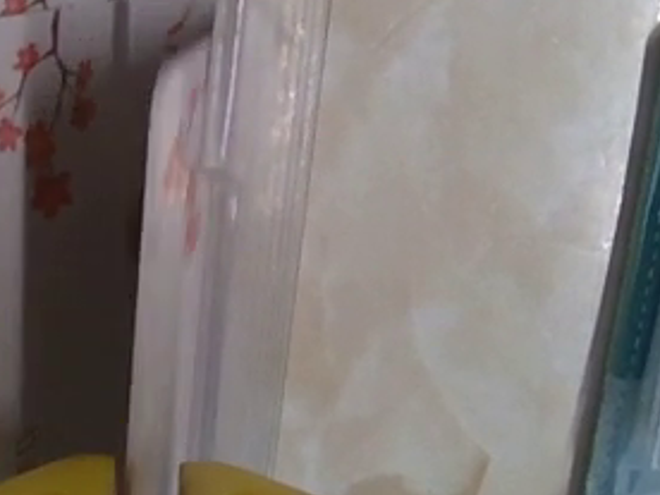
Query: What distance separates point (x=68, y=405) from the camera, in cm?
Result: 10.3cm.
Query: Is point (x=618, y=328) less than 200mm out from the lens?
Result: Yes.
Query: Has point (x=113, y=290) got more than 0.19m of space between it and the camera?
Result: No.
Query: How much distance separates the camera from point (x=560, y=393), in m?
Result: 0.170m.
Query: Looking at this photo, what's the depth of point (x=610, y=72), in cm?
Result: 14.8cm.
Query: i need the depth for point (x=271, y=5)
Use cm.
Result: 12.6cm.
